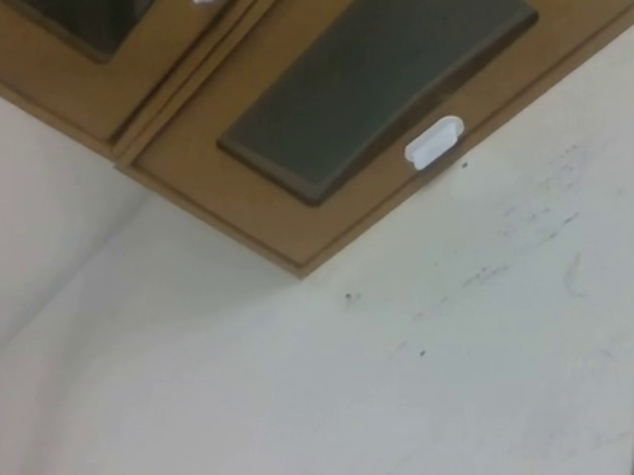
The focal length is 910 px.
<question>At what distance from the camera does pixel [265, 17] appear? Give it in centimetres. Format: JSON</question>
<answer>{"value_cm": 45.7}</answer>
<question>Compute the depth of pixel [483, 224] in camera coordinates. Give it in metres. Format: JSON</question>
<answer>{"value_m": 0.462}</answer>
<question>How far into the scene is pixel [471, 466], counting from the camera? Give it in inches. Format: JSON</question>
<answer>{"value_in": 14.9}</answer>
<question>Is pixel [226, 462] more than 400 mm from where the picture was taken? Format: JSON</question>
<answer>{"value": true}</answer>
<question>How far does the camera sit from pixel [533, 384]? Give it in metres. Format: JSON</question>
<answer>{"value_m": 0.372}</answer>
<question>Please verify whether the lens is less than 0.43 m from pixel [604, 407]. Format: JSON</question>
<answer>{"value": true}</answer>
